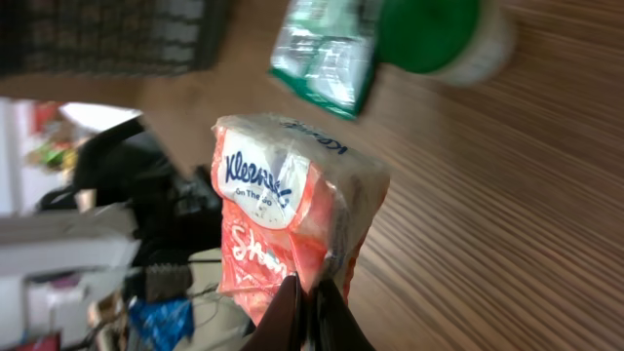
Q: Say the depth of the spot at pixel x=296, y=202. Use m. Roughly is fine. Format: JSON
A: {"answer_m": 0.09}
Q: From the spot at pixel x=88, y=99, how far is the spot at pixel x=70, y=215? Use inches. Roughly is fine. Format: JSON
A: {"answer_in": 21}
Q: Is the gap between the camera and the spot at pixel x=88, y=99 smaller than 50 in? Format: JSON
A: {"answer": true}
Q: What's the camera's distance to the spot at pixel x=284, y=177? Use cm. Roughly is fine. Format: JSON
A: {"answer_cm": 10}
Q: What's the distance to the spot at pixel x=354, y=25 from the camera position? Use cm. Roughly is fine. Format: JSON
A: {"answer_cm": 29}
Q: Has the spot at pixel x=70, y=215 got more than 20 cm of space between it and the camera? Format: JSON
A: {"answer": true}
